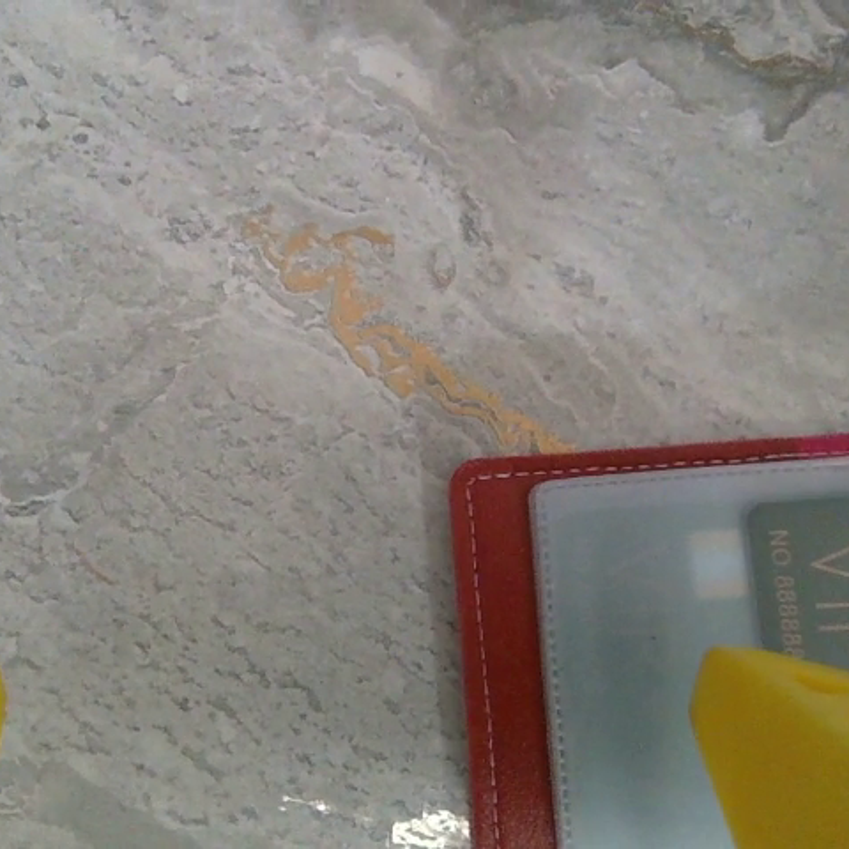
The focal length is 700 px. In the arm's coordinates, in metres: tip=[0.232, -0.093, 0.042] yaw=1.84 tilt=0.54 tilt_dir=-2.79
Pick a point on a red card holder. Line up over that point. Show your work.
Red card holder: at (494, 561)
Spot straight below the gripper: (353, 639)
Error right in the image ~ 0.025 m
Error up in the image ~ 0.014 m
Image right, in the arm's axes = (cos(yaw), sin(yaw)) = (cos(1.84), sin(1.84)) = (-0.266, 0.964)
Image up, in the arm's axes = (-sin(yaw), cos(yaw)) = (-0.964, -0.266)
Move = error right * image right + error up * image up = 0.025 * (-0.266, 0.964) + 0.014 * (-0.964, -0.266) = (-0.020, 0.020) m
Goal = tip + move = (0.232, -0.093) + (-0.020, 0.020) = (0.212, -0.073) m
Length of the move = sqrt((-0.020)**2 + 0.020**2) = 0.028 m
Lined up to begin with (within 0.02 m)? 0.028 >= 0.02, so no
